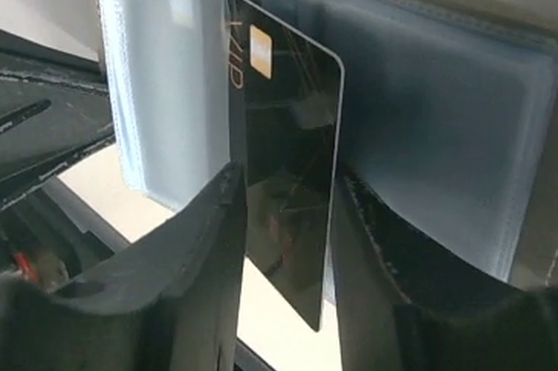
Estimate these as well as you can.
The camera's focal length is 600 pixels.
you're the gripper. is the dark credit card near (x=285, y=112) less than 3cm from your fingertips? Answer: yes
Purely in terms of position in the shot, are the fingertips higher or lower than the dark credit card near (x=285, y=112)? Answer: lower
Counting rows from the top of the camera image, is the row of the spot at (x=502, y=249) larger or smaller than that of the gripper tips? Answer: larger
